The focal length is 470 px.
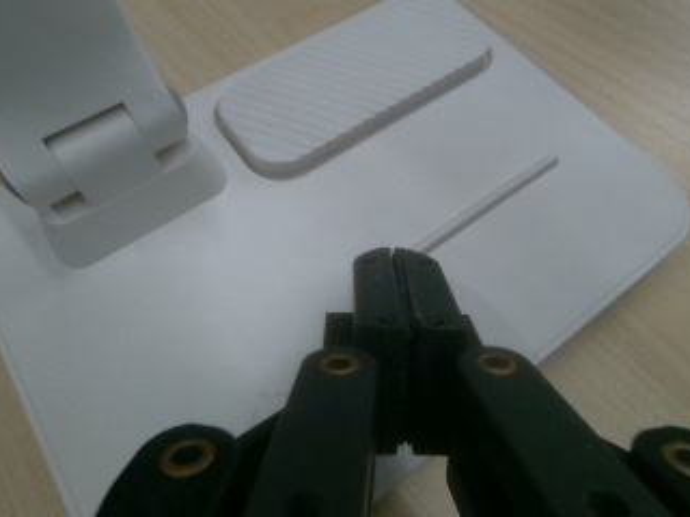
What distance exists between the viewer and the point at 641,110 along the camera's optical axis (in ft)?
0.537

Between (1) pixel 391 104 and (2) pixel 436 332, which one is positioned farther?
(1) pixel 391 104

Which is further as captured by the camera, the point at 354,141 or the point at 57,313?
the point at 354,141

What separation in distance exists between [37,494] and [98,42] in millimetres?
103

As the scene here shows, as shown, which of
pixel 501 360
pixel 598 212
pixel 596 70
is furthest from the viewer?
pixel 596 70

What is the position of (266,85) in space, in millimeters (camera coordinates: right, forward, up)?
(-24, 144, 53)

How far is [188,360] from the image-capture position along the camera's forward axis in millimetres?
110

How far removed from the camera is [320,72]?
146 millimetres

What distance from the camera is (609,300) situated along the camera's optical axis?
0.118m

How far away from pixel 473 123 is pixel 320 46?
0.056 m

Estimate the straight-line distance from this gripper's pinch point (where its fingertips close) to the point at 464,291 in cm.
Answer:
2.1

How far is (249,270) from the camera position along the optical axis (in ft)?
0.393

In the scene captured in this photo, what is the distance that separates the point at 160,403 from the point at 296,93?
3.71 inches

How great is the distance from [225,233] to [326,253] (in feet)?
0.090

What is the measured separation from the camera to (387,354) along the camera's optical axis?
76 millimetres

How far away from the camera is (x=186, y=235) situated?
0.124 meters

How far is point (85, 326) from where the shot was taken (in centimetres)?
11.3

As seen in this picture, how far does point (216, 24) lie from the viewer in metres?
0.189

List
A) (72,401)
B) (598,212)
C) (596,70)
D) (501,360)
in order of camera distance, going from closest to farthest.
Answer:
(501,360)
(72,401)
(598,212)
(596,70)

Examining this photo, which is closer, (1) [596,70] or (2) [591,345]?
(2) [591,345]

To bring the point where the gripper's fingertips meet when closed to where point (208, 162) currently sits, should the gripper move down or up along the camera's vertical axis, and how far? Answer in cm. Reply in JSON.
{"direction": "up", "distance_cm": 3.2}

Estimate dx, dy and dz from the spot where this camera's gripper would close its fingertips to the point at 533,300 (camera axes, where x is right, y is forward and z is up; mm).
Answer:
(38, 5, -4)

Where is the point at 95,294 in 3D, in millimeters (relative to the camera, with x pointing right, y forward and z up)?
(-62, 117, -9)

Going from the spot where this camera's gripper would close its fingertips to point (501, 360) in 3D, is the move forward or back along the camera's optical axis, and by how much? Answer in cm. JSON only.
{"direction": "back", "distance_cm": 4.3}

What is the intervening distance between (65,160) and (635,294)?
0.489 feet

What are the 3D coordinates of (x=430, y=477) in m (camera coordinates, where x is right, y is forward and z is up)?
(0.019, 0.103, -0.048)

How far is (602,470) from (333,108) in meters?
0.116
